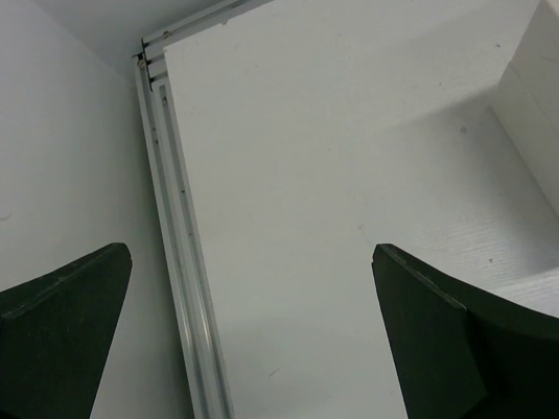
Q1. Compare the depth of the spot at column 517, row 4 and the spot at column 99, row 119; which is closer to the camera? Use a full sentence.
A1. In this photo, of the spot at column 517, row 4 and the spot at column 99, row 119, the one closer to the camera is the spot at column 517, row 4.

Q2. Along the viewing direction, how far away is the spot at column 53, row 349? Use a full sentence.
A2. The spot at column 53, row 349 appears at a camera distance of 9.6 centimetres.

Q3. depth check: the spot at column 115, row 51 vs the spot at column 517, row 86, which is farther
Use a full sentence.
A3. Of the spot at column 115, row 51 and the spot at column 517, row 86, the one with the larger depth is the spot at column 115, row 51.

